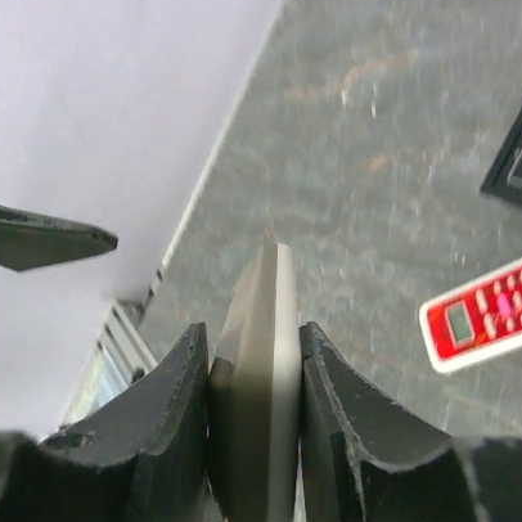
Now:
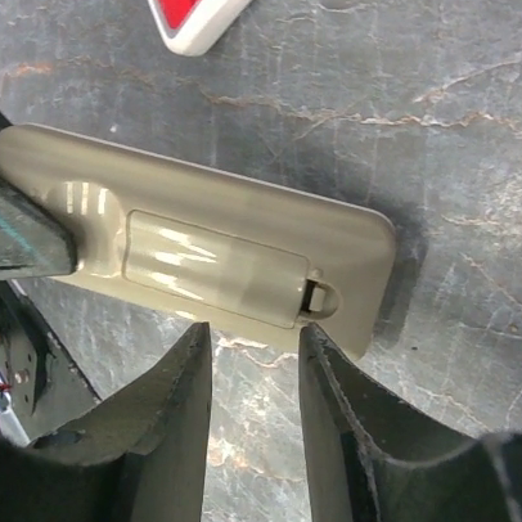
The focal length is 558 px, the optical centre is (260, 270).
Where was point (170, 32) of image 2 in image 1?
[437, 360]
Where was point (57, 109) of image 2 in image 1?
hidden
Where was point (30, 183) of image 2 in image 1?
hidden
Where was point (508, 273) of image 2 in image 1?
out of view
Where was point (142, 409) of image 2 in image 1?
on the gripper
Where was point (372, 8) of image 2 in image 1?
out of view
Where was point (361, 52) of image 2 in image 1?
out of view
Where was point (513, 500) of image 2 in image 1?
on the gripper
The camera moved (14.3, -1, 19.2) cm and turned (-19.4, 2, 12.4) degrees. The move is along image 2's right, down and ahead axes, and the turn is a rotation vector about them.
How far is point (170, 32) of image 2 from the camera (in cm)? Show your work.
Same point in image 1: (437, 360)
Lens distortion: small
Without the rotation = (437, 360) rotated by (19.4, -2, -12.4) degrees = (413, 132)
Disparity in x = 413 − 170 = 243 px
Pixels from centre = 413 − 260 = 153 px
Depth = (focal length × move right − pixels from centre × move ahead) / disparity = (558 × 14.3 − 153 × 19.2) / 243 = (7979.4 − 2937.6) / 243 = 5041.8 / 243 = 20.7 cm
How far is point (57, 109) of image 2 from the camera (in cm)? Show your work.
Same point in image 1: hidden, so can't triangulate
Estimated depth ≈ 32.1 cm
